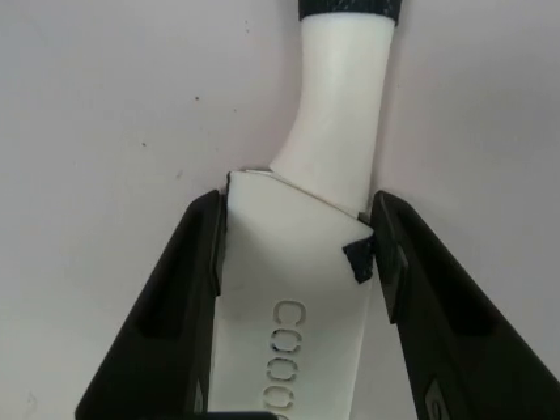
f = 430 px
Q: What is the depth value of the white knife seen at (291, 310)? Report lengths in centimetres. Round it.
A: 12
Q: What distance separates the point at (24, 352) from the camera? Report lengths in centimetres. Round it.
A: 14
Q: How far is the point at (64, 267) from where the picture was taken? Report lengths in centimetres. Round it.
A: 13
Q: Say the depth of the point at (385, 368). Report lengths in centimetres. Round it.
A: 14
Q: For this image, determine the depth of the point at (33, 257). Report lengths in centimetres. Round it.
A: 13
